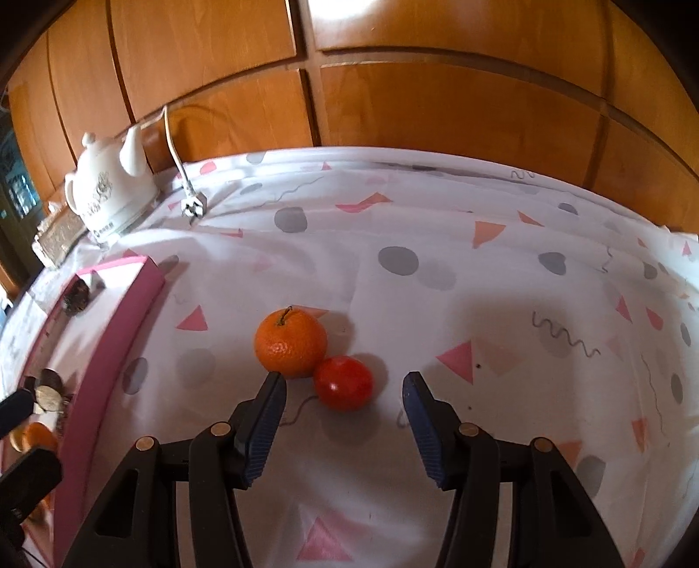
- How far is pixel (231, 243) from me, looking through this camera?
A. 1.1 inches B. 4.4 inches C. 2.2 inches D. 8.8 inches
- D. 8.8 inches
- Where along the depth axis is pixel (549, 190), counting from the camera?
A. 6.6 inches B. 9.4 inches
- B. 9.4 inches
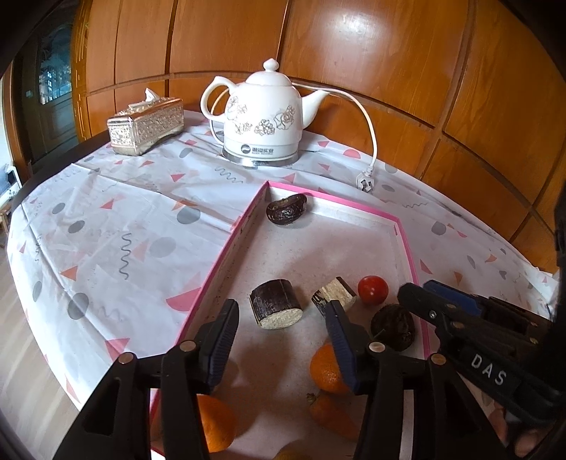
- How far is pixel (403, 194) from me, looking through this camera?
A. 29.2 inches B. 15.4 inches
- B. 15.4 inches
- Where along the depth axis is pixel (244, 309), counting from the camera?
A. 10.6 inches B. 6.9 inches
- B. 6.9 inches
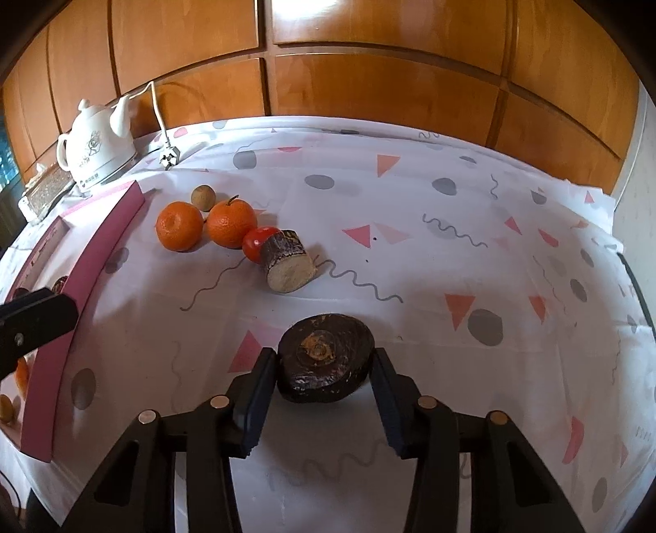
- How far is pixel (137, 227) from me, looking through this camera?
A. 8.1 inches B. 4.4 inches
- A. 8.1 inches
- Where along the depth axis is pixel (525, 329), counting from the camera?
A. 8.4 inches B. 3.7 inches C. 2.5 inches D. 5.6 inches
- D. 5.6 inches
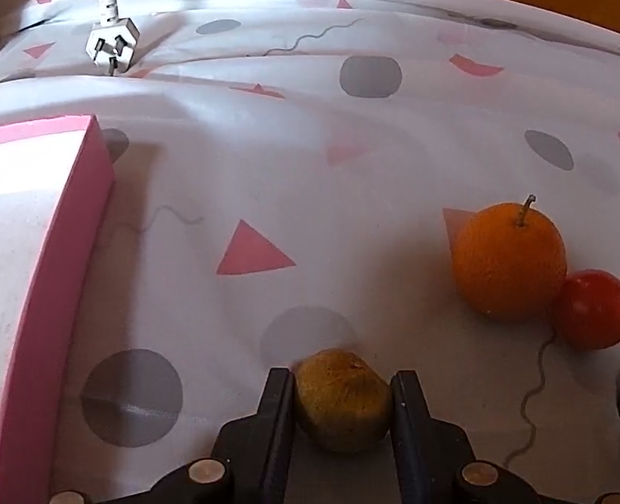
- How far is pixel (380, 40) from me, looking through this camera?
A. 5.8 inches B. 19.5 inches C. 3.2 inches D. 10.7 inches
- D. 10.7 inches
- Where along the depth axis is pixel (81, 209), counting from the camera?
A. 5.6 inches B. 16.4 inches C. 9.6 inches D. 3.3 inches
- A. 5.6 inches
